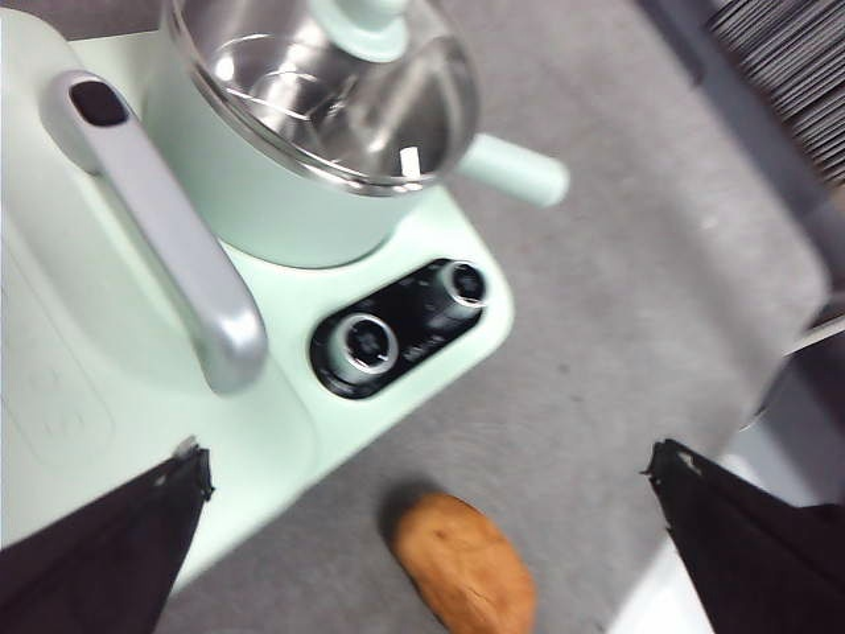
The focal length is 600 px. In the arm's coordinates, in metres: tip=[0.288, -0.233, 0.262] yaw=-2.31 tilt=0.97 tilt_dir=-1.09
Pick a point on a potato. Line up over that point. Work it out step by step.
Potato: at (465, 567)
Spot straight below the gripper: (223, 587)
Error right in the picture ≈ 0.119 m
Error up in the picture ≈ 0.011 m
Picture right, in the arm's axes = (cos(yaw), sin(yaw)) = (cos(-2.31), sin(-2.31)) = (-0.674, -0.739)
Picture up, in the arm's axes = (-sin(yaw), cos(yaw)) = (0.739, -0.674)
Move = error right × picture right + error up × picture up = 0.119 × (-0.674, -0.739) + 0.011 × (0.739, -0.674) = (-0.072, -0.095) m
New position = tip + move = (0.288, -0.233) + (-0.072, -0.095) = (0.216, -0.328) m
Distance to move = √((-0.072)² + (-0.095)²) = 0.119 m
Lined up before moving (within 0.02 m)? 0.119 ≥ 0.02, so no
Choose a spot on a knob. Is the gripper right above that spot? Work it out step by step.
Knob: at (362, 342)
Spot straight below the gripper: (223, 587)
Error right in the picture ≈ 0.037 m
Error up in the picture ≈ 0.111 m
Picture right, in the arm's axes = (cos(yaw), sin(yaw)) = (cos(-2.31), sin(-2.31)) = (-0.674, -0.739)
Picture up, in the arm's axes = (-sin(yaw), cos(yaw)) = (0.739, -0.674)
Move = error right × picture right + error up × picture up = 0.037 × (-0.674, -0.739) + 0.111 × (0.739, -0.674) = (0.057, -0.102) m
New position = tip + move = (0.288, -0.233) + (0.057, -0.102) = (0.345, -0.335) m
Distance to move = √(0.057² + (-0.102)²) = 0.117 m
Lined up (within 0.02 m)? 0.117 ≥ 0.02, so no
